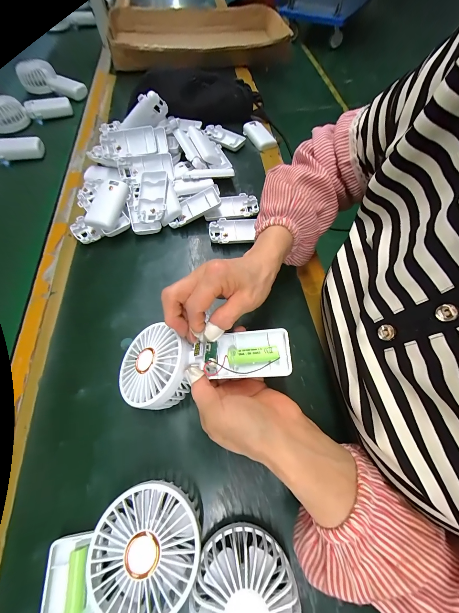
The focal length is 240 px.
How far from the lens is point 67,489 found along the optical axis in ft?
0.787

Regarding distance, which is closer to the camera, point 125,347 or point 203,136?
point 125,347

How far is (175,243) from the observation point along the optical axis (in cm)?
39.7

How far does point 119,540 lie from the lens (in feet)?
0.627

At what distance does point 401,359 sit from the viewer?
0.171 m

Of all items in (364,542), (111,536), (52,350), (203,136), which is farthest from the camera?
(203,136)

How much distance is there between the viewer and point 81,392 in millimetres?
278

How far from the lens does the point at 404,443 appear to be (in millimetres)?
164

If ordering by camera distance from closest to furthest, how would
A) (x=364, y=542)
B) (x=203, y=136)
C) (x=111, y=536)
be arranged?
1. (x=364, y=542)
2. (x=111, y=536)
3. (x=203, y=136)

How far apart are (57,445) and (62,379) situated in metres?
0.070

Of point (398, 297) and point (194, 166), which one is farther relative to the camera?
point (194, 166)

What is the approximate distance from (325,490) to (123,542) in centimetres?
16.5

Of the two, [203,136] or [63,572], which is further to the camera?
[203,136]

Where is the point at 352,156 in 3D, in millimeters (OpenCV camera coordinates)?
(137, -167, 265)

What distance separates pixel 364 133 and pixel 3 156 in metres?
0.674

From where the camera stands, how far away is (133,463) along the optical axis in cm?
25.0

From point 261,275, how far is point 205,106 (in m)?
0.537

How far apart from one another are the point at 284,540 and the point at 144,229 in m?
0.429

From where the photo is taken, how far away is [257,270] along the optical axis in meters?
0.226

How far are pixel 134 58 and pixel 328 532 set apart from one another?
1.155 meters

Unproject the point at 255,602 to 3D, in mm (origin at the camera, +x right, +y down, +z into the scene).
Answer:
(19, 216, 174)

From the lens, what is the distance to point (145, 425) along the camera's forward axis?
0.874 ft

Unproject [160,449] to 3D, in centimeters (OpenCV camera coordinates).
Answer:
(-7.6, 15.6, 25.9)
